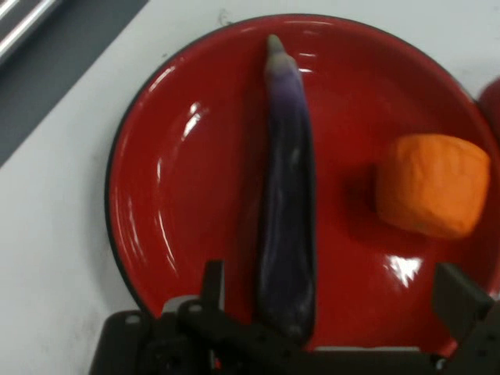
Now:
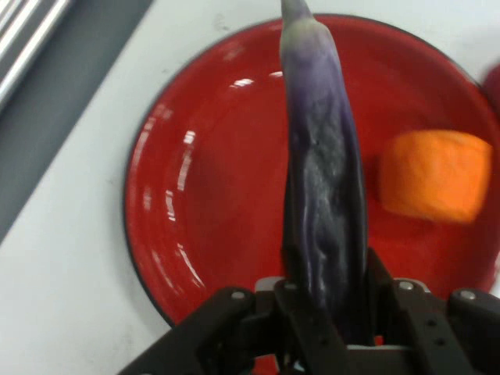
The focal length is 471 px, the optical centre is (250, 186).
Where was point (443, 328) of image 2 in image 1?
on the gripper
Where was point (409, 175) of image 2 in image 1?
[412, 176]
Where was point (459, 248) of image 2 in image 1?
[453, 262]
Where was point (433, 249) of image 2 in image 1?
[426, 262]
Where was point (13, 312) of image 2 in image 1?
out of view
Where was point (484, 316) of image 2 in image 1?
out of view
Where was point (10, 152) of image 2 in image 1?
out of view
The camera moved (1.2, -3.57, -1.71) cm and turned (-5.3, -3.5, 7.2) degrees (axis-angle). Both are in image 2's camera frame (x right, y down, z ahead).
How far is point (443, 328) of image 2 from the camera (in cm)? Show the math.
Match in image 1: it moves with the camera, so can't triangulate
Depth ≈ 10.6 cm
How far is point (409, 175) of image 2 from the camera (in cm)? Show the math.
Match in image 1: (412, 176)
Lens distortion: small
Without the rotation = (412, 176) rotated by (5.3, 3.5, -7.2) degrees = (441, 109)
Shift in y = 109 − 175 = -66 px
Pixels from centre = 109 − 186 = -77 px
Depth = (focal length × move down − pixels from centre × move ahead) / shift = (471 × (-3.57) − (-77) × (-1.71)) / (-66) = (-1681.47 − 131.67) / (-66) = -1813.14 / (-66) = 27.5 cm
